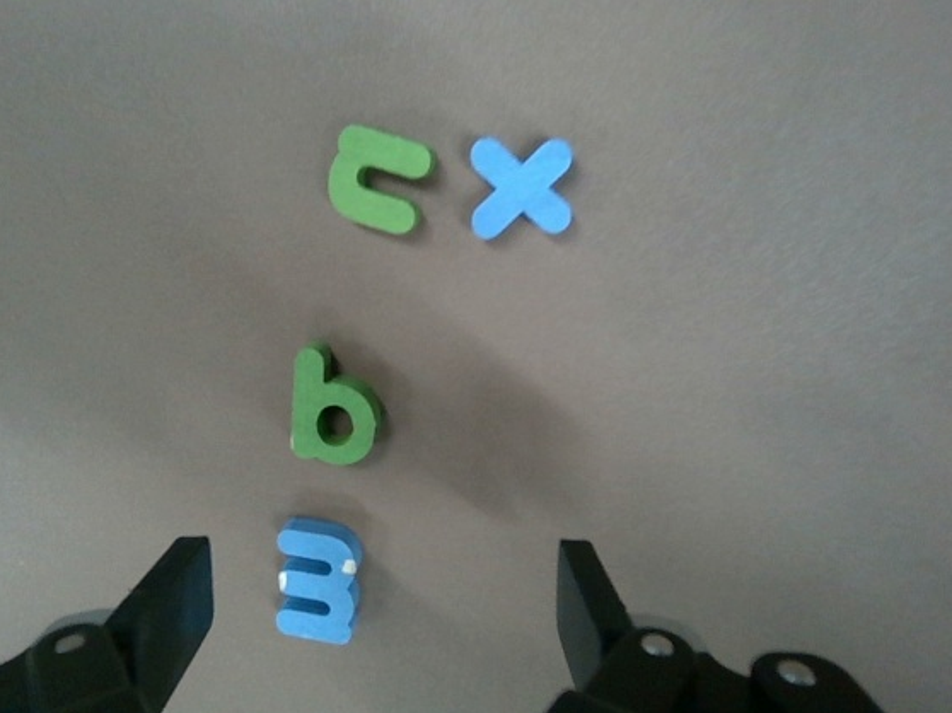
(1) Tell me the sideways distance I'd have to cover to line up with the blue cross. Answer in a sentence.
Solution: The side offset from the fingertips to the blue cross works out to 33 mm to the right.
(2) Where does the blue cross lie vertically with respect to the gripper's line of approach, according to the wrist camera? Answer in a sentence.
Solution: In the eye-in-hand camera, the up/down gap between the gripper's aim and the blue cross is 99 mm up.
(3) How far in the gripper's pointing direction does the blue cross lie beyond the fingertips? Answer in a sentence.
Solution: The fingertips would come level with the blue cross after a forward move of 5 mm.
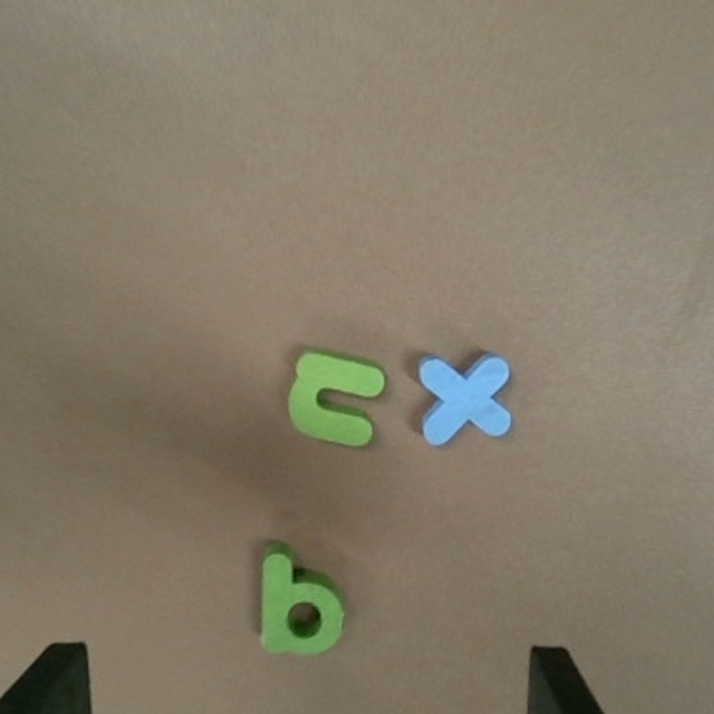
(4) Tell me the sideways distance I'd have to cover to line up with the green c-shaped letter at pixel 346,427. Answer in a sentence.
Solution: The side offset from the fingertips to the green c-shaped letter at pixel 346,427 works out to 8 mm to the right.
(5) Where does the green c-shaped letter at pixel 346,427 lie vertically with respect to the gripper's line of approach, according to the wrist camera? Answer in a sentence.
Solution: In the eye-in-hand camera, the up/down gap between the gripper's aim and the green c-shaped letter at pixel 346,427 is 53 mm up.
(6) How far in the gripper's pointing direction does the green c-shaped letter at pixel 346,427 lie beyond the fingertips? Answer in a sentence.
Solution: The fingertips would come level with the green c-shaped letter at pixel 346,427 after a forward move of 46 mm.
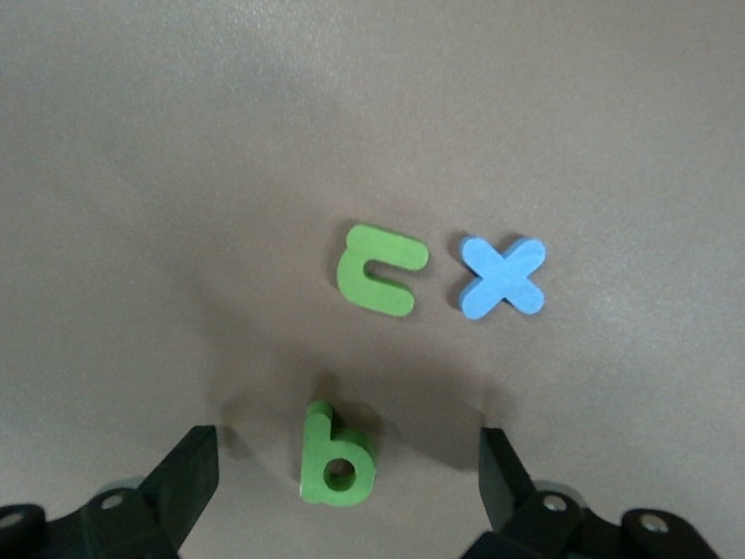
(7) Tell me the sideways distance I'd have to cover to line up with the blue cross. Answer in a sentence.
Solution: The side offset from the fingertips to the blue cross works out to 47 mm to the right.
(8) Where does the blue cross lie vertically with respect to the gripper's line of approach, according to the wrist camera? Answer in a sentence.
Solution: In the eye-in-hand camera, the up/down gap between the gripper's aim and the blue cross is 68 mm up.
